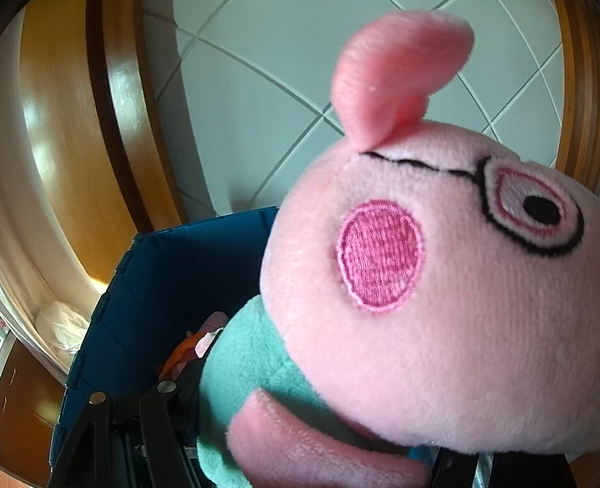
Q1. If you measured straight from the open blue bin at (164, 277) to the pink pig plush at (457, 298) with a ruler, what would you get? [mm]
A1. About 597 millimeters.

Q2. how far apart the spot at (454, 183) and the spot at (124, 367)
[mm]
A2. About 469 millimeters.

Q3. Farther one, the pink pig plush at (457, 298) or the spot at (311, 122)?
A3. The spot at (311, 122).

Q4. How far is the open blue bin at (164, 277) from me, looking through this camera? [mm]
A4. About 528 millimeters.

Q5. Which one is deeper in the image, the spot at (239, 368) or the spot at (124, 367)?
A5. The spot at (124, 367).

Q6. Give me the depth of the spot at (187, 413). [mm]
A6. About 63 millimeters.

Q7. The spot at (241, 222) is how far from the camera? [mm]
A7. About 515 millimeters.

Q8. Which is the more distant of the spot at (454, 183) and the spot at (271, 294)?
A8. The spot at (271, 294).

